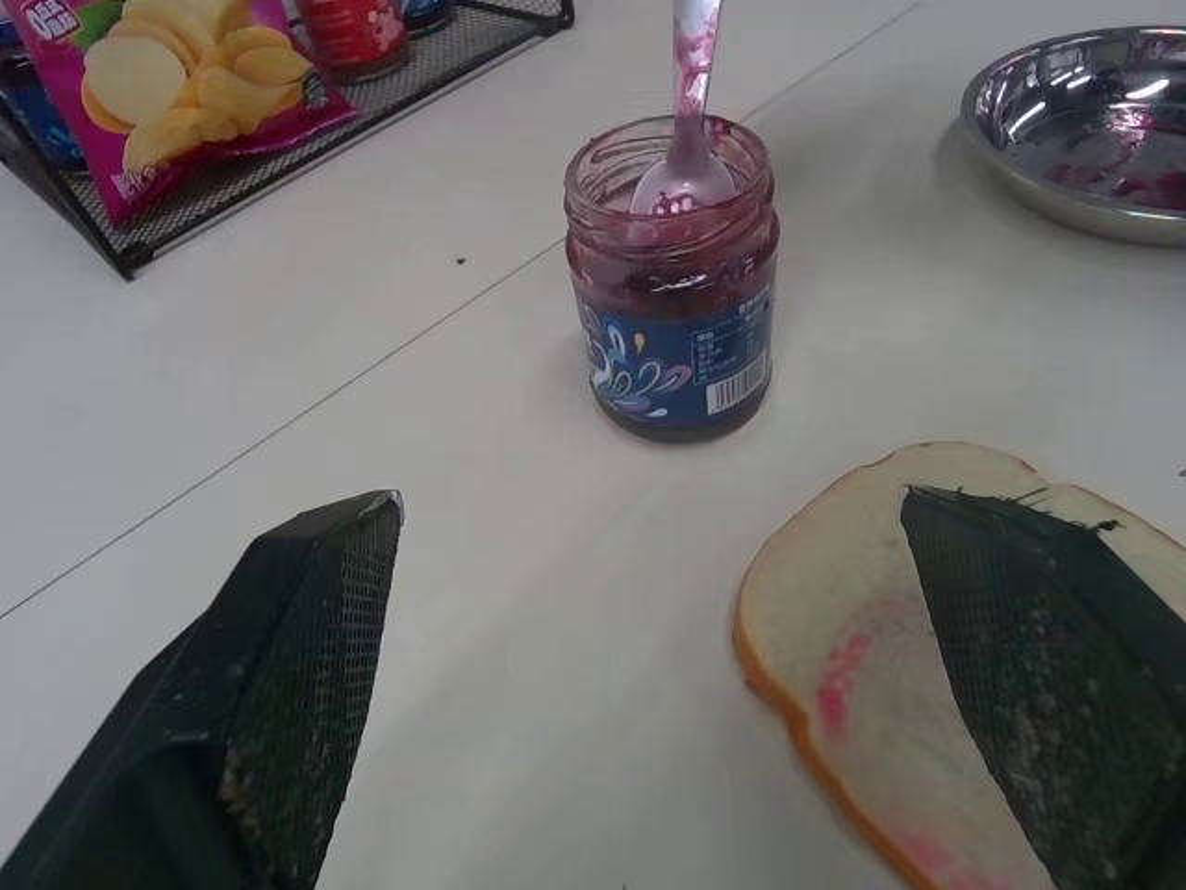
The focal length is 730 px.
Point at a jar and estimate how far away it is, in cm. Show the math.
Pixel: (671, 279)
Edges: (573, 279), (773, 279)
Size in the image = 773 - 573 = 200 px
True size ~ 5.2 cm
Distance = focal length * true size / size in the image = 730 * 5.2 / 200 = 19.0 cm
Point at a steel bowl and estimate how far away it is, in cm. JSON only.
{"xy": [1094, 121], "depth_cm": 28.6}
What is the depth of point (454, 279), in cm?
29.8
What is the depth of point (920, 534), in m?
0.100
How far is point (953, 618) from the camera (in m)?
0.090
